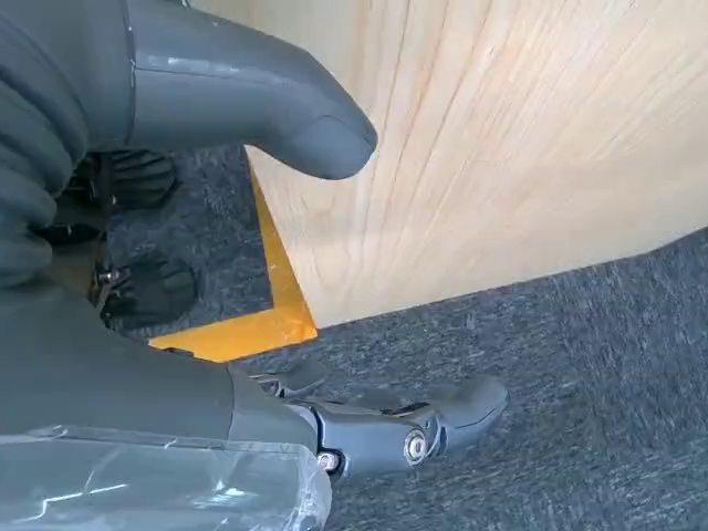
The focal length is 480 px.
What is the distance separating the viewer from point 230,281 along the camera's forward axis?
28.40 inches

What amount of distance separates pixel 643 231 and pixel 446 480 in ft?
1.357

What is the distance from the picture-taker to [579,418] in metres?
0.665

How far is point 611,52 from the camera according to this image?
0.179 meters

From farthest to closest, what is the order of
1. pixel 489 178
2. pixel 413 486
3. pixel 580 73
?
pixel 413 486
pixel 489 178
pixel 580 73

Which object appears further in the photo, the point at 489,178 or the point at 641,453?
the point at 641,453

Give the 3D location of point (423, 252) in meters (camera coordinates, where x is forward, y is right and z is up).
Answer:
(0.415, 0.061, 0.011)

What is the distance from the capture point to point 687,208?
18.71 inches

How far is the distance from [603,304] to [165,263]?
65.9cm

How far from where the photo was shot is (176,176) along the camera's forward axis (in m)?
0.760

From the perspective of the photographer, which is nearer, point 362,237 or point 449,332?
point 362,237

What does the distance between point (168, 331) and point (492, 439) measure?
48.9 centimetres

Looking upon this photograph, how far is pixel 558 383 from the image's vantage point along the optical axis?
26.70 inches

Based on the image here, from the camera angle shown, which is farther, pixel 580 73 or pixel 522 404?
pixel 522 404

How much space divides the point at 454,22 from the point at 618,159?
203mm

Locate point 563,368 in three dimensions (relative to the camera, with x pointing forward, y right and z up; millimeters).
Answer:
(682, 307, -152)

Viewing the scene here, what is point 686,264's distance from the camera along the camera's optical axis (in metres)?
0.712

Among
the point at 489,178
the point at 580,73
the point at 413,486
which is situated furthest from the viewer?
the point at 413,486

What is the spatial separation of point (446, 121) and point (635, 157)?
169 millimetres

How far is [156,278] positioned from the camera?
71.0 cm

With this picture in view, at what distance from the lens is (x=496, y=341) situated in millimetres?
694

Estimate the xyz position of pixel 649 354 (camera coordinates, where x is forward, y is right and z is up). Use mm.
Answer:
(683, 440, -132)

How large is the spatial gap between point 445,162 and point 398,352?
0.483 metres
